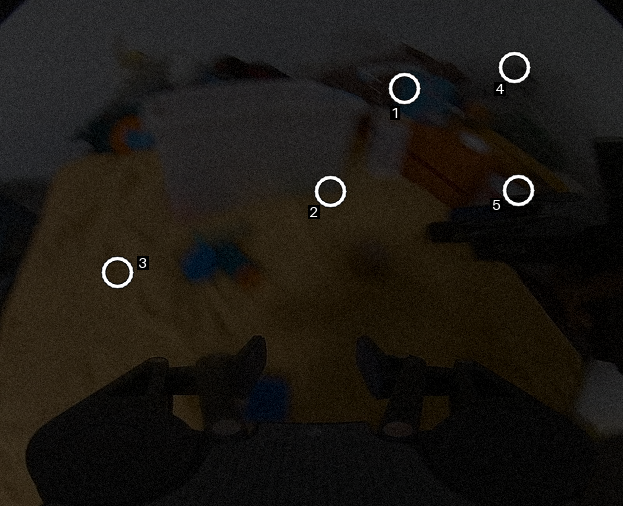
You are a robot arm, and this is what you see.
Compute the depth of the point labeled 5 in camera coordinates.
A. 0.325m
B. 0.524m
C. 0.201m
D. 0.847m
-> A. 0.325m
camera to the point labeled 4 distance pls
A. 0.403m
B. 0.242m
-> A. 0.403m
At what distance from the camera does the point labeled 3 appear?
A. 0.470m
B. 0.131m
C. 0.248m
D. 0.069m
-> C. 0.248m
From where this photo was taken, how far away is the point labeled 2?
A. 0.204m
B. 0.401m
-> B. 0.401m
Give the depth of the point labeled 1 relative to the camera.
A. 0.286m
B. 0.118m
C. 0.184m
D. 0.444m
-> D. 0.444m
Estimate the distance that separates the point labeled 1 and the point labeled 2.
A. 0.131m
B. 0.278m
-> B. 0.278m
